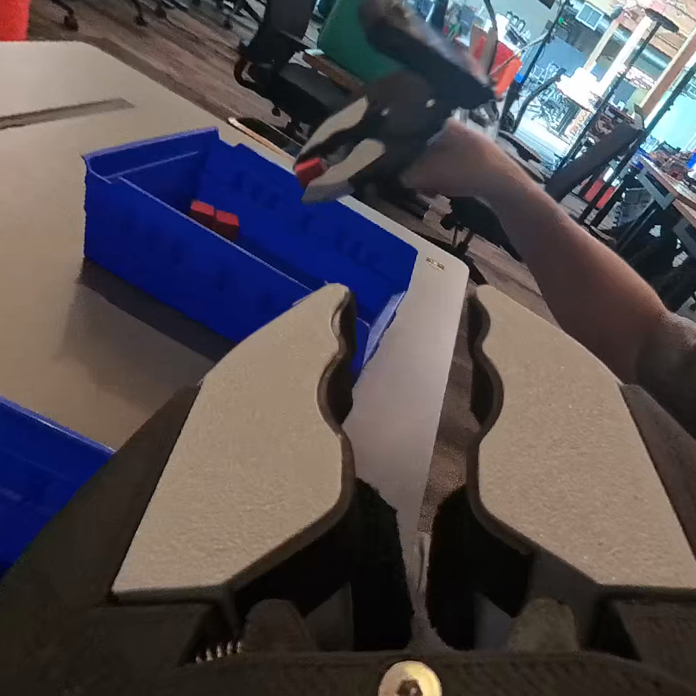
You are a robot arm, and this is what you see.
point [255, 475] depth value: 0.080 m.
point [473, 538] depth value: 0.073 m.
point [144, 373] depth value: 0.460 m.
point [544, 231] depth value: 0.477 m.
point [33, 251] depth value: 0.514 m.
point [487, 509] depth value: 0.070 m.
